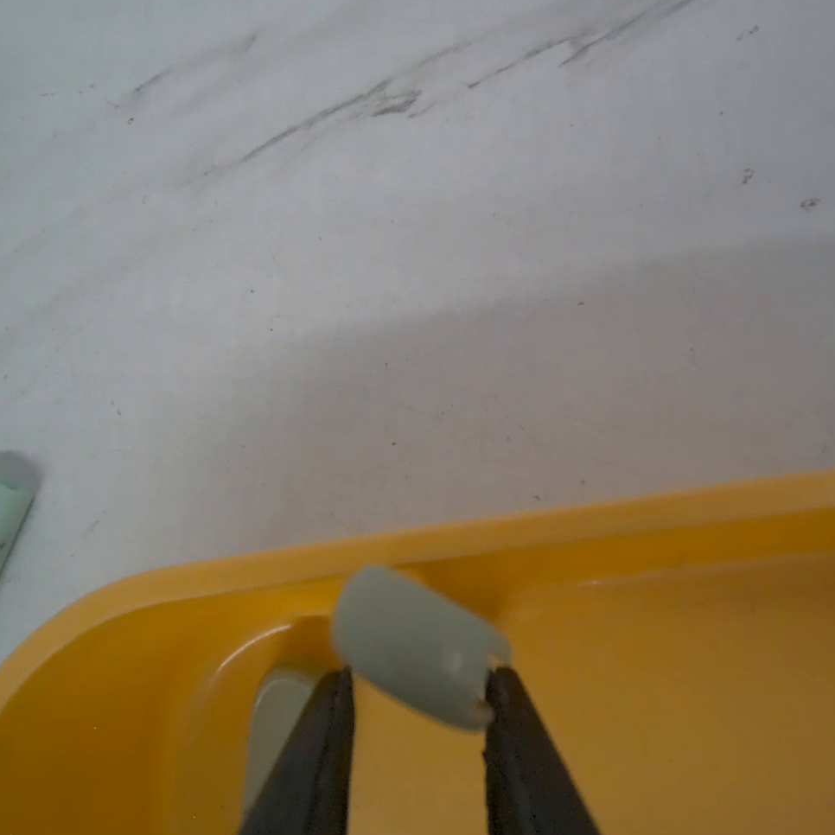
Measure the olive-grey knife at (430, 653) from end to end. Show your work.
Actual size ≈ 2.4 cm
Endpoints: (337, 602), (486, 684)
Size in pixels = sqrt((486 - 337)^2 + (684 - 602)^2) = 170 px
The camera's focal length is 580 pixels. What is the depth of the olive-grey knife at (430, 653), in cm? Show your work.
Depth = focal length * actual size / size in pixels = 580 * 2.4 / 170 = 8.2 cm
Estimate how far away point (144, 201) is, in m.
0.195
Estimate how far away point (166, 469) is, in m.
0.171
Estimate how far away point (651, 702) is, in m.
0.139
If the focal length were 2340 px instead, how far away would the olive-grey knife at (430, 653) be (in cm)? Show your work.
Depth = focal length * actual size / size in pixels = 2340 * 2.4 / 170 = 33.0 cm
